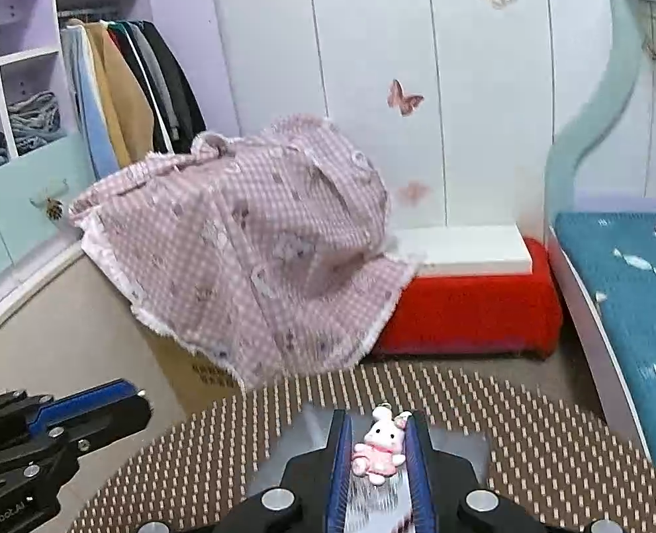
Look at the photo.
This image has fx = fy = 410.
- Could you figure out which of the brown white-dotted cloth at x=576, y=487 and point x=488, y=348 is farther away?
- Point x=488, y=348.
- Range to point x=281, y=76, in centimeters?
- About 137.0 centimeters.
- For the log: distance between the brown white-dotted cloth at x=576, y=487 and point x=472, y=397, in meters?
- Around 0.133 meters, point to point.
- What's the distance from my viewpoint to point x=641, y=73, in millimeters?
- Roughly 995 millimeters from the viewpoint.
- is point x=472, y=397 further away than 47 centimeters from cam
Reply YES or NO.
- NO.
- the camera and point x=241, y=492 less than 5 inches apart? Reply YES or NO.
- NO.
